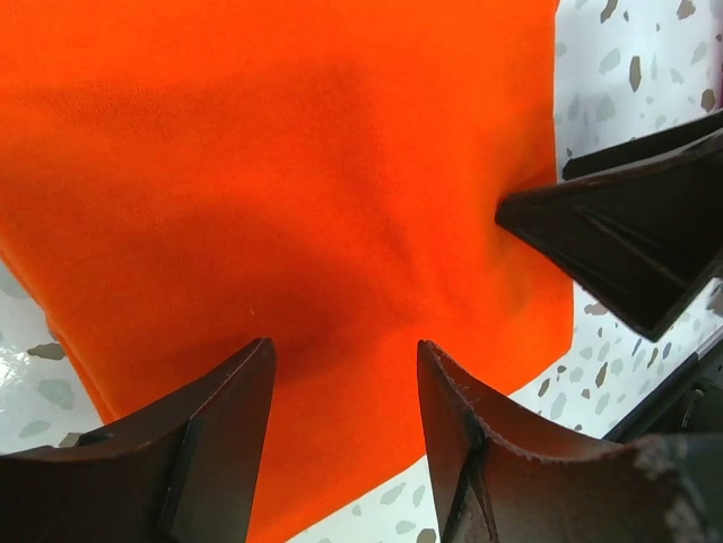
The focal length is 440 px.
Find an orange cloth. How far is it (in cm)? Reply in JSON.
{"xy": [229, 172], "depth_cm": 13.7}
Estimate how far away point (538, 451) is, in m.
0.06
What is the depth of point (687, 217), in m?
0.14
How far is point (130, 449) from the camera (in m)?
0.06
